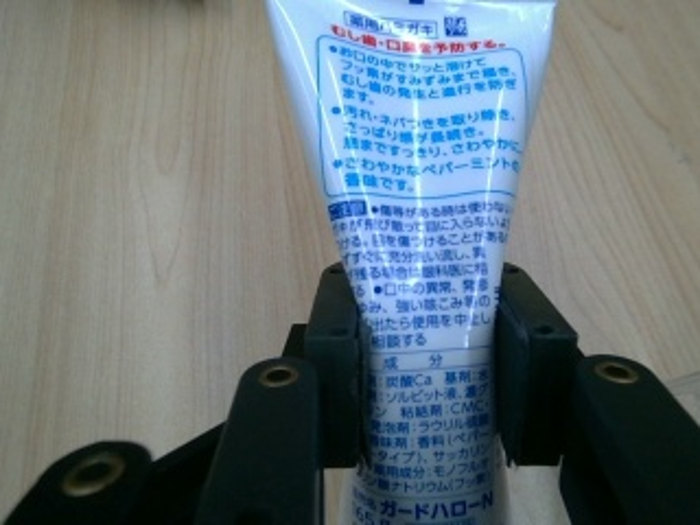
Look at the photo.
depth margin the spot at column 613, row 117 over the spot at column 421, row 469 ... 5.3 inches
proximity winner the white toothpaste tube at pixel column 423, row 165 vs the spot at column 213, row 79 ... The white toothpaste tube at pixel column 423, row 165
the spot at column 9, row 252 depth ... 7.4 inches
